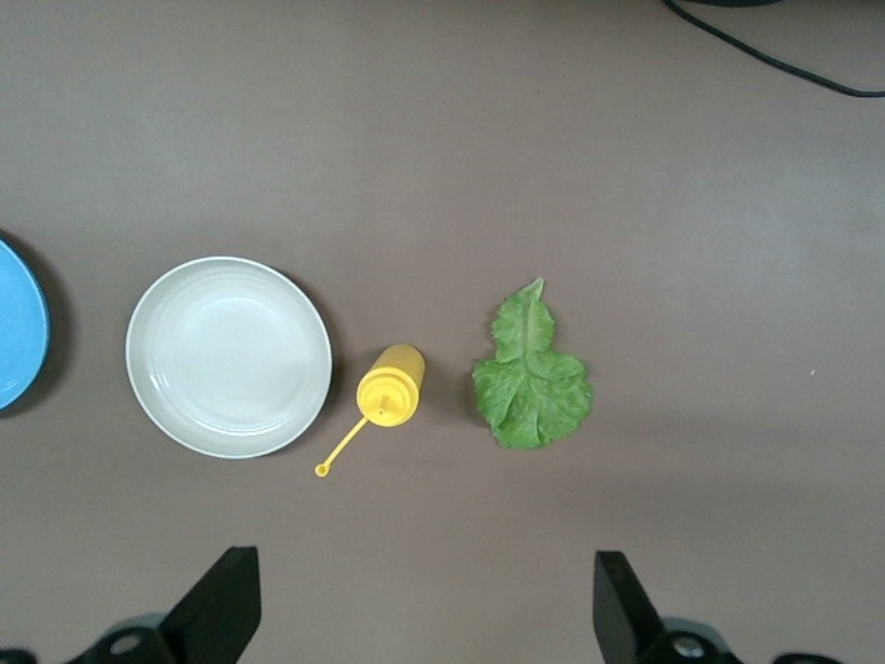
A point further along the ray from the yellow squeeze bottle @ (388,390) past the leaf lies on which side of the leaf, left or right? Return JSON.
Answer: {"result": "right"}
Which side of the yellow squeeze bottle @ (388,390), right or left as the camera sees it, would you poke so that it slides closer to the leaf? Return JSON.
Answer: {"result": "left"}
